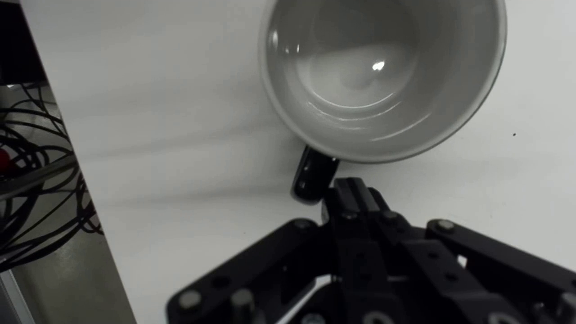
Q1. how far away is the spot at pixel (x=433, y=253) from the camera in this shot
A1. 10.0 cm.

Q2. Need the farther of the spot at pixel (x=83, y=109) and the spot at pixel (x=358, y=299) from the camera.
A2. The spot at pixel (x=83, y=109).

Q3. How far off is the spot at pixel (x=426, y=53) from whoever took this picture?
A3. 19.2 cm.

